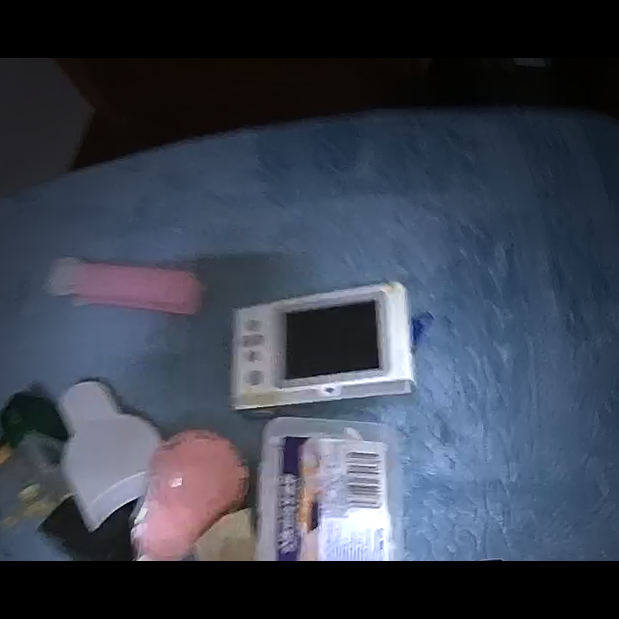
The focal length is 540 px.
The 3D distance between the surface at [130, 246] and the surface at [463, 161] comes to 215 millimeters.
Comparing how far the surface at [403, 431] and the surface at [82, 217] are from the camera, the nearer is the surface at [403, 431].
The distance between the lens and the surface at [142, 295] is 299 millimeters.
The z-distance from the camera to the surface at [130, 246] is 344 millimeters.
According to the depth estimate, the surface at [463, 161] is 307 millimeters from the camera.
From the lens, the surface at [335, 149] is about 334 millimeters away.
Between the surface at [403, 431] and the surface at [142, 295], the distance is 163 millimeters.
